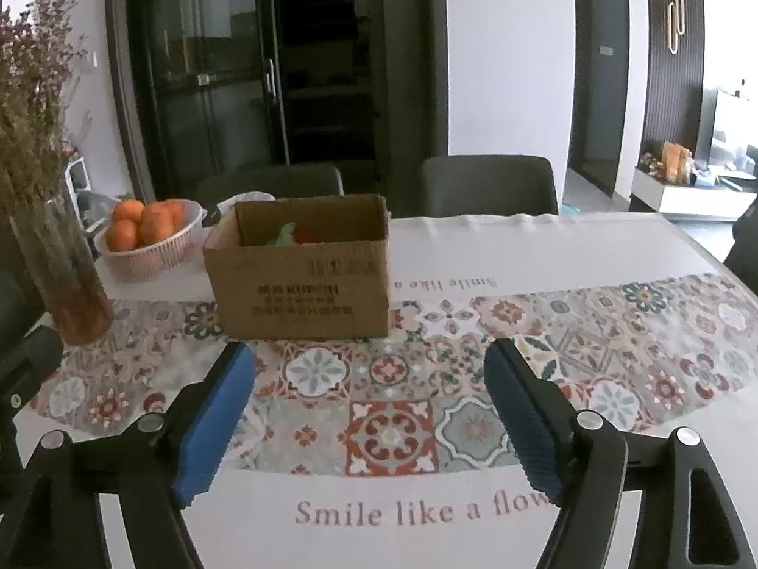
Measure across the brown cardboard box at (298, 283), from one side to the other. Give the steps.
Real size ≈ 20.5 cm
Opposite edges: (294, 199), (301, 338)
Size in the image = √((301 − 294)² + (338 − 199)²) = 139 px
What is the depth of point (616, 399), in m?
0.360
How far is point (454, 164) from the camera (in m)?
0.875
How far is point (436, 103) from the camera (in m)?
1.495
